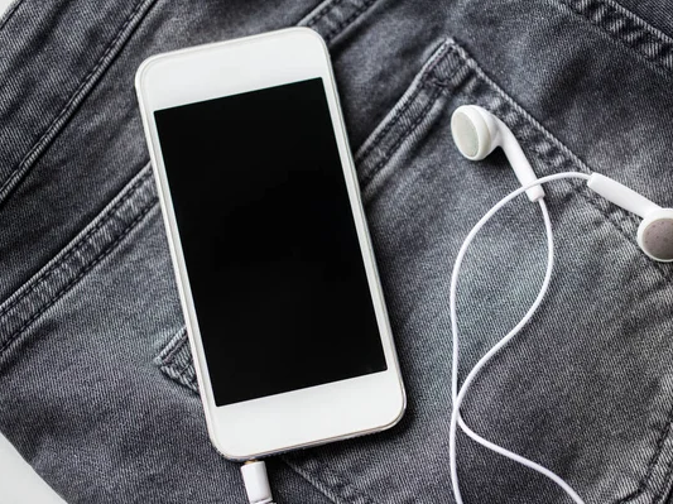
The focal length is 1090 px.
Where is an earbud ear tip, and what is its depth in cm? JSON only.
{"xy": [666, 235], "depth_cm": 31.6}
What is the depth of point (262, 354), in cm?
33.5
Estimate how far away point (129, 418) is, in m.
0.332
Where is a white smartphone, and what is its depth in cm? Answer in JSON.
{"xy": [268, 244], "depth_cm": 33.6}
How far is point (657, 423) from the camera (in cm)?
32.3
